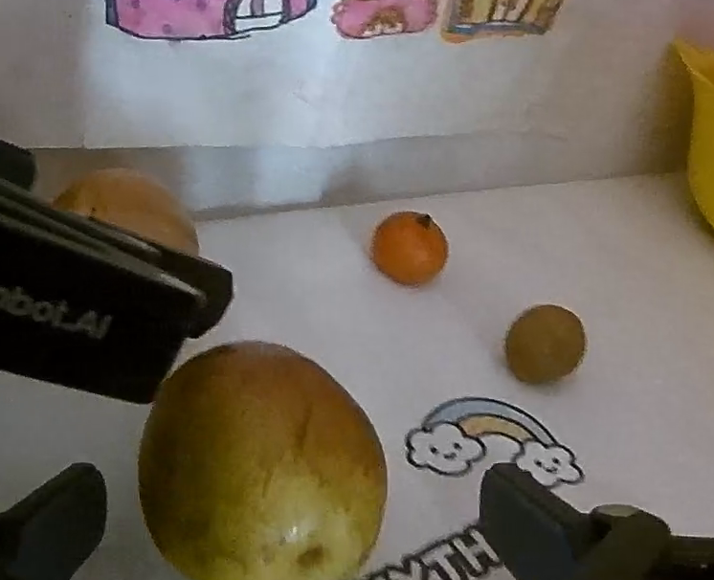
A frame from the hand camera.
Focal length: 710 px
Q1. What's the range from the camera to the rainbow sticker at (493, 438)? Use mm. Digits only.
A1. 217

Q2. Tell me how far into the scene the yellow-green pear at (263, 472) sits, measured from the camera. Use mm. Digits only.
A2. 126

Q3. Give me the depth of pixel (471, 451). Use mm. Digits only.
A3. 211

